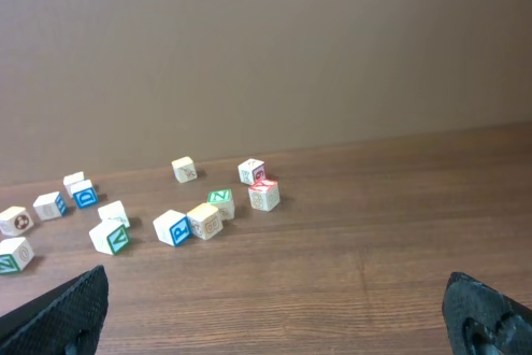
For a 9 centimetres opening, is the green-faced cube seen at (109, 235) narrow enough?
yes
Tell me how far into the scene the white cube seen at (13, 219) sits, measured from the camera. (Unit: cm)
It's 49.4 centimetres away.
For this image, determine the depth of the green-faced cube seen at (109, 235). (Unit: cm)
Around 41.9 centimetres.
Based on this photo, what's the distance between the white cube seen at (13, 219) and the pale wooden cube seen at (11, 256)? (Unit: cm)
10.6 centimetres
